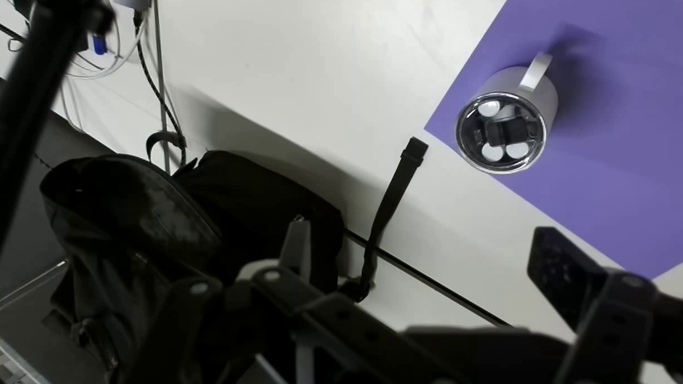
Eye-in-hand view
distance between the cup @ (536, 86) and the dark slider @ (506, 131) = 4.7 centimetres
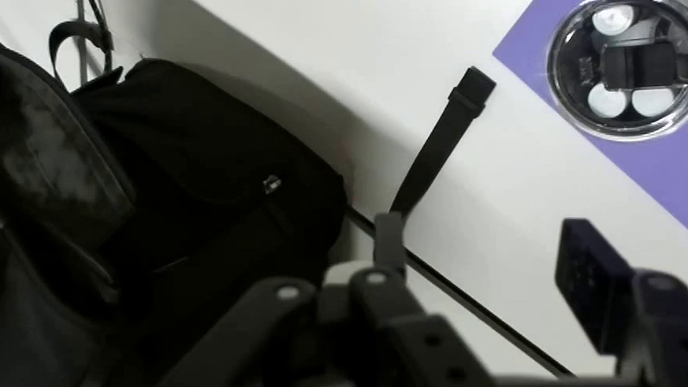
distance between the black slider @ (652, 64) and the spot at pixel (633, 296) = 22.2 centimetres
